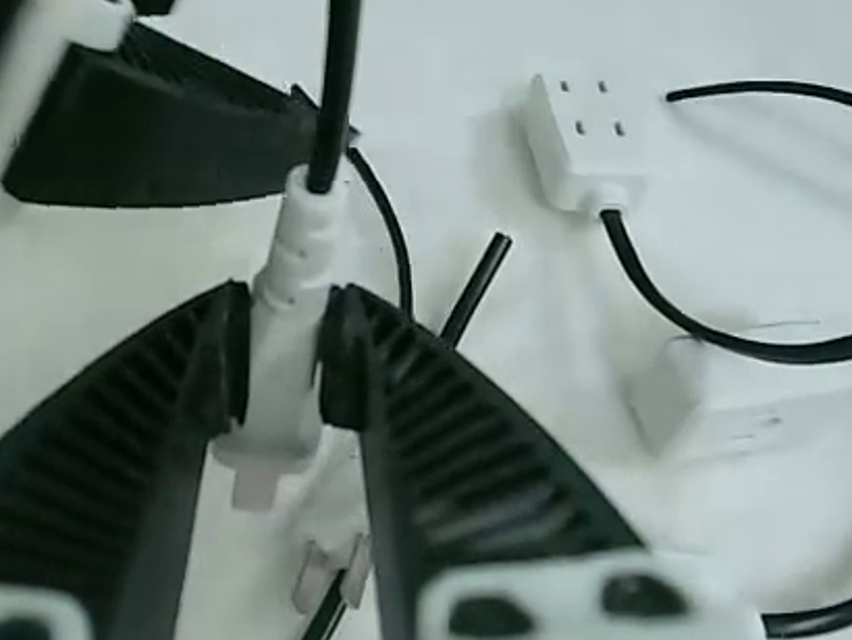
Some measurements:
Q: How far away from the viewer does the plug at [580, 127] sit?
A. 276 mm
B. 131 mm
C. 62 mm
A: A
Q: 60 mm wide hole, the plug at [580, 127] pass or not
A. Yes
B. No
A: A
